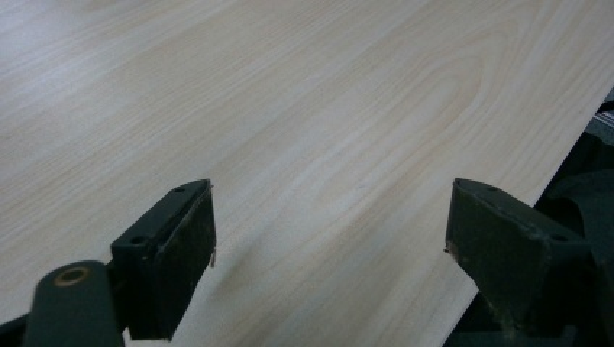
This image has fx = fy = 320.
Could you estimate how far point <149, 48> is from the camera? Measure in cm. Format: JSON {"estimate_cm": 16.8}
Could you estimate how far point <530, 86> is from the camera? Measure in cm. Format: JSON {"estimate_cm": 16.8}
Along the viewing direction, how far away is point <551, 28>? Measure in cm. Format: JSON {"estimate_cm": 19.2}
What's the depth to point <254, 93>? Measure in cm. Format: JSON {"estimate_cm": 15.7}
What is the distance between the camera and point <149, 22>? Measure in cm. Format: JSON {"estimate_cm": 17.8}
